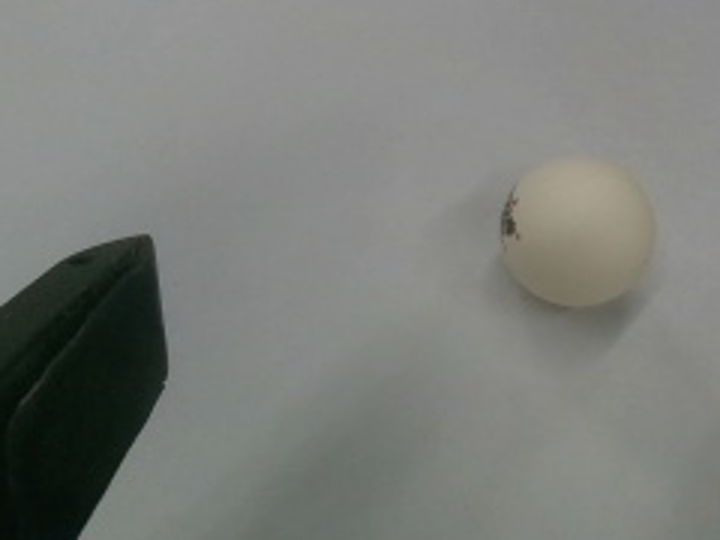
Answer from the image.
Let me know whether the ball at [574, 229] exceeds 3.3 in in width. no
